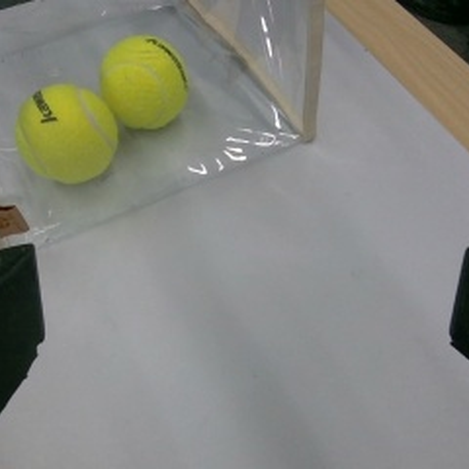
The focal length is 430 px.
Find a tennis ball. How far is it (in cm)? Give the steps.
Location: (65, 126)
Endpoints: (16, 133), (116, 133)
Span in the image = 116 − 16 = 100 px
Physical span ≈ 6.5 cm
Depth = focal length × physical span / span in the image = 430 × 6.5 / 100 = 27.9 cm
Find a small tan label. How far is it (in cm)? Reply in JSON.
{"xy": [4, 217], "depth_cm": 24.7}
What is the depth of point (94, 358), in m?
0.256
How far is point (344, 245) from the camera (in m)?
0.293
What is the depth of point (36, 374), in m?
0.251
